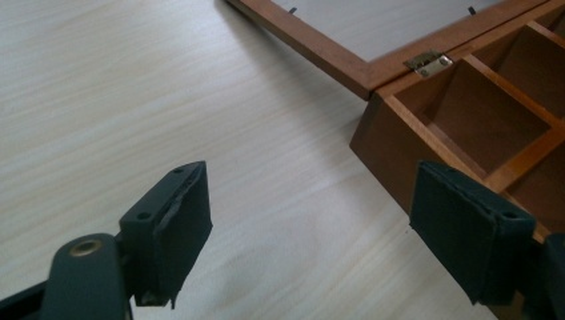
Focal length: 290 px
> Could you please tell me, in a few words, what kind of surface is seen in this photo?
A pale, wood-grained surface
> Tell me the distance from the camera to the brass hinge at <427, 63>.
6.4 inches.
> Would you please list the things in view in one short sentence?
An open wooden box with compartments and a hinged lid frame sits on a table, with dark gripper fingers at the photo's edge.
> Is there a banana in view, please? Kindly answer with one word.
No
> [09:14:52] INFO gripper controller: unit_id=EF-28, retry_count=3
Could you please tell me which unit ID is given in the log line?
EF-28
